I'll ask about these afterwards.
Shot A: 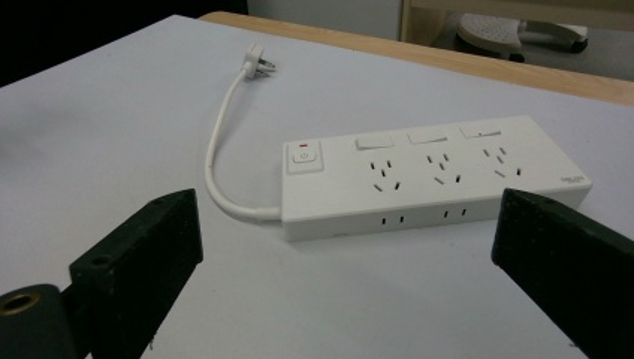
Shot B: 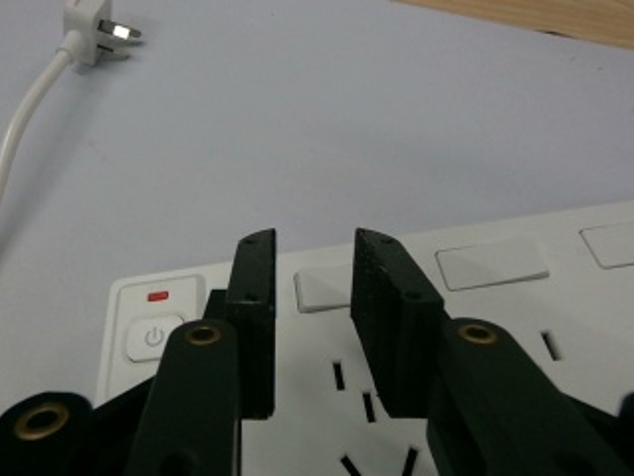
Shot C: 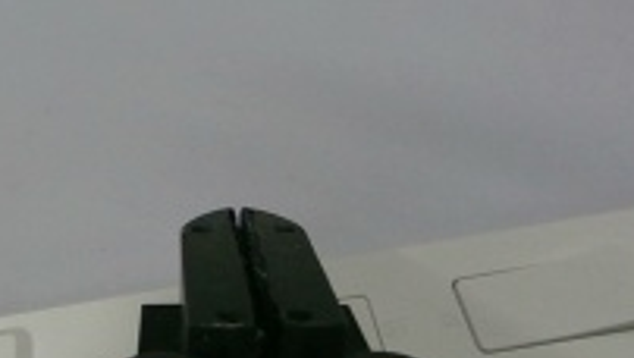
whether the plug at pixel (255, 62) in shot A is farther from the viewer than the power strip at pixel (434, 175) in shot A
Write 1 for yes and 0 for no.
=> 1
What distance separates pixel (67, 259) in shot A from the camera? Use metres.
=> 0.240 metres.
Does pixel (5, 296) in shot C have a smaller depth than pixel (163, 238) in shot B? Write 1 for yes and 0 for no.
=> 1
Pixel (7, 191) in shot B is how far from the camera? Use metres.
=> 0.197 metres.
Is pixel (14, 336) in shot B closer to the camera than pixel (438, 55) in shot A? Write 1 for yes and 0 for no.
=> 1
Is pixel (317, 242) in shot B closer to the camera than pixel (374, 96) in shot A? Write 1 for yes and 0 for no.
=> 1
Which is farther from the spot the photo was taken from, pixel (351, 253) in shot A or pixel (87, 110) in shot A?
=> Pixel (87, 110) in shot A.
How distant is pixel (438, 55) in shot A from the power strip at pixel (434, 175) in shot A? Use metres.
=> 0.299 metres.
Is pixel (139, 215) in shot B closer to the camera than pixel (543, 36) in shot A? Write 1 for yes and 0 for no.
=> 1
